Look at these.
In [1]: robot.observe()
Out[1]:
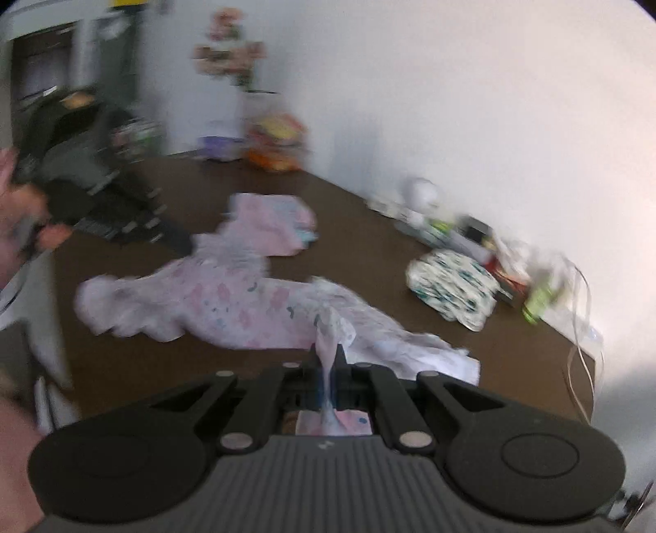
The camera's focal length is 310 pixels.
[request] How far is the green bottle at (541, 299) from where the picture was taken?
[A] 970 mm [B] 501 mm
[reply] B
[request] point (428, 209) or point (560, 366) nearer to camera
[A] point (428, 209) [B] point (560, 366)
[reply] B
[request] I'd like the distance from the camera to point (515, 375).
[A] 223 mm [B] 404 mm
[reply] B
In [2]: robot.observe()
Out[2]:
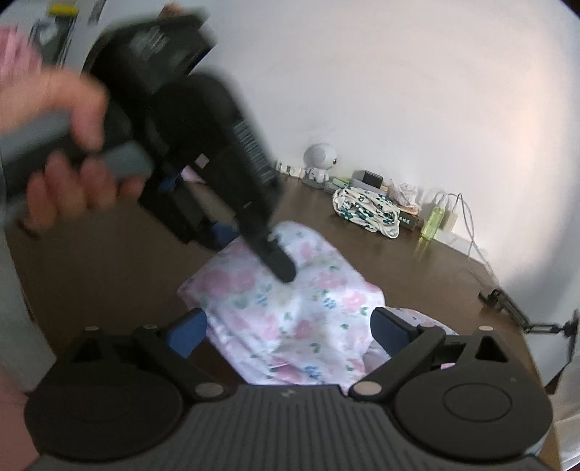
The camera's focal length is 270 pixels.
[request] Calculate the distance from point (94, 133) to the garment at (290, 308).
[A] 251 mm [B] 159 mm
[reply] B
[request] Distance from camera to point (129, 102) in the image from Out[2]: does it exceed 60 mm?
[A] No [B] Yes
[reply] B
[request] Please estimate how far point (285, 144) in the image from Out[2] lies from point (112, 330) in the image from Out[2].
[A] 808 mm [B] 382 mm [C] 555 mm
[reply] A
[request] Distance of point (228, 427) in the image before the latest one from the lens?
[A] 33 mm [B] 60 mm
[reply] B
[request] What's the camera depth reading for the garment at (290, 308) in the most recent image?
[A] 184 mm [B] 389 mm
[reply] A
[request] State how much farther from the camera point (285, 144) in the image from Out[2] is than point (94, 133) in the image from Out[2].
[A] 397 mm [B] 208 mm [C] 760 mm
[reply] C
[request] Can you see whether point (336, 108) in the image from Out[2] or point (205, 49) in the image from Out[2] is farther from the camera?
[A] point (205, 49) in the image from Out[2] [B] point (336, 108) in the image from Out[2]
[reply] B
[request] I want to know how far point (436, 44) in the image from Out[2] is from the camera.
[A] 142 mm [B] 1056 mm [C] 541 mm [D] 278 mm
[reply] C
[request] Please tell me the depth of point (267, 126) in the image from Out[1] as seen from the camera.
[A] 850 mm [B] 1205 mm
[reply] A
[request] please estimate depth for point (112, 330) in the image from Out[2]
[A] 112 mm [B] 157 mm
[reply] B
